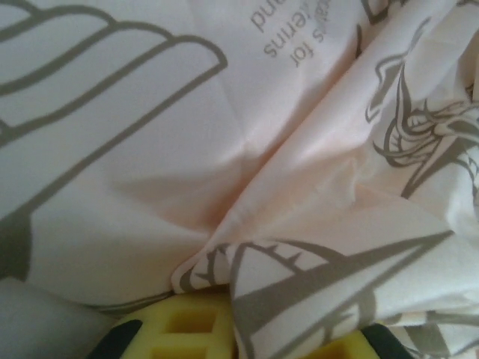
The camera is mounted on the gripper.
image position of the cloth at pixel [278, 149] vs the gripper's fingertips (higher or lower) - higher
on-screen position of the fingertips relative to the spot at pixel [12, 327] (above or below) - above
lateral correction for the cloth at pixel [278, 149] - right 8 mm
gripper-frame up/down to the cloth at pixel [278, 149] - up 44 mm
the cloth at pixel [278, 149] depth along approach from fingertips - 8 mm
